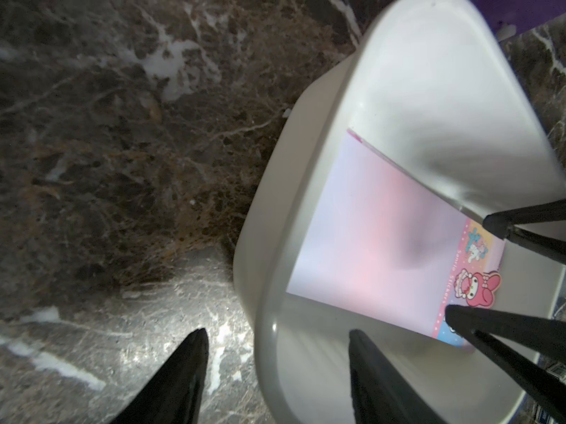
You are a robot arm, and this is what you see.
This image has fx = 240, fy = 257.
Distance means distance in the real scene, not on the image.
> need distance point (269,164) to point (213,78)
47 millimeters.
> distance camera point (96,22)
89 millimeters.
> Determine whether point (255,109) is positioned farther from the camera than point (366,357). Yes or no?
Yes.
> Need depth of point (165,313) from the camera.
117 millimeters.
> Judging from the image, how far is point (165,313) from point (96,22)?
123 millimeters.
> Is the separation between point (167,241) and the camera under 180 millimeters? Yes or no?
Yes.
